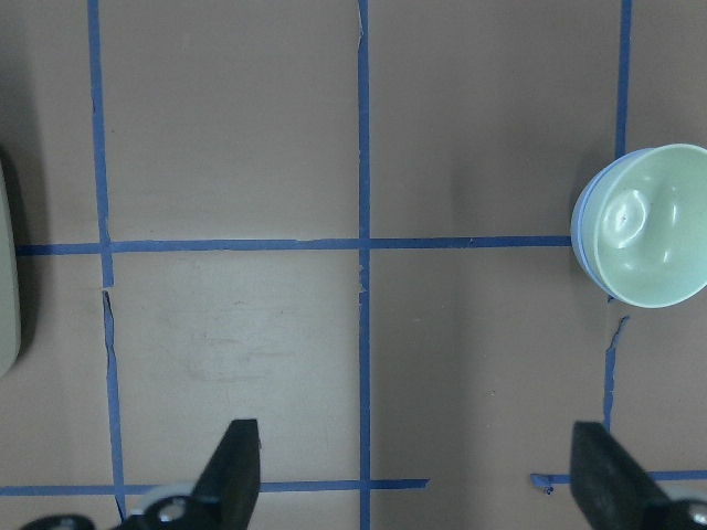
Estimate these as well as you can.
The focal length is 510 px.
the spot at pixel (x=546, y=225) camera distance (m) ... 0.491
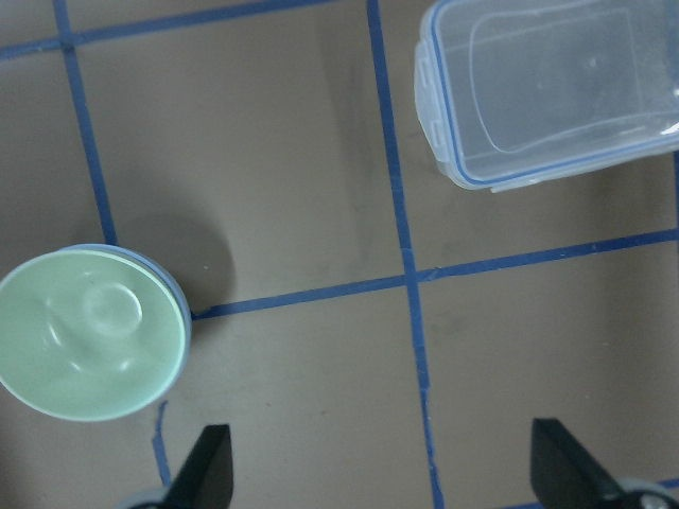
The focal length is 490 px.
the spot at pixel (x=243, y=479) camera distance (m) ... 0.455
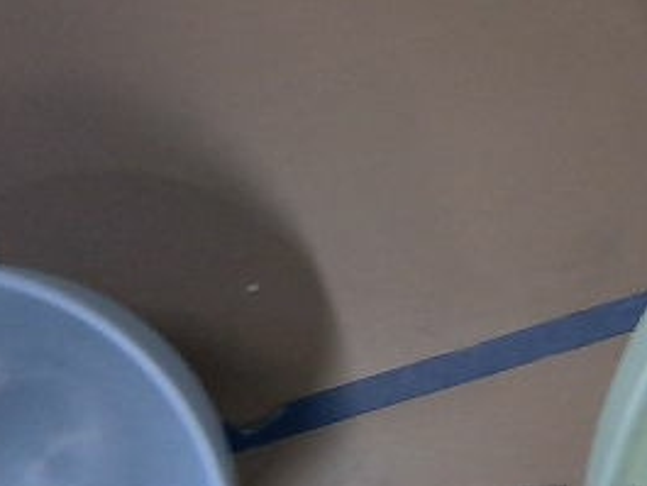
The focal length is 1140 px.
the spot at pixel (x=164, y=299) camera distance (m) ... 0.338
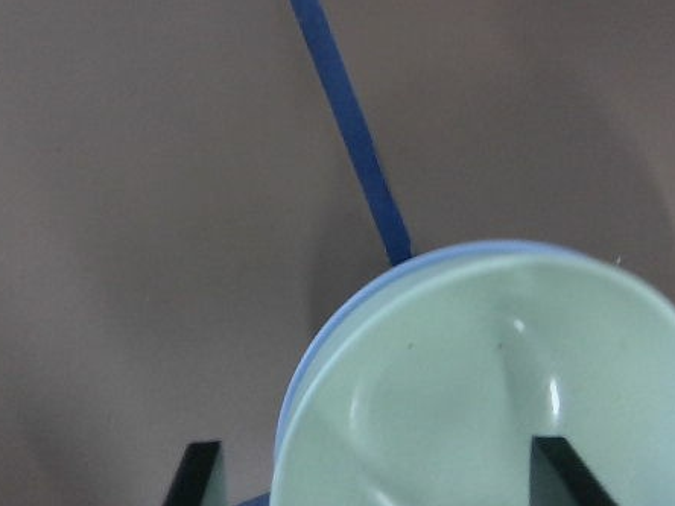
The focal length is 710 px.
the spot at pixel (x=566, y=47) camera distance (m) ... 0.256
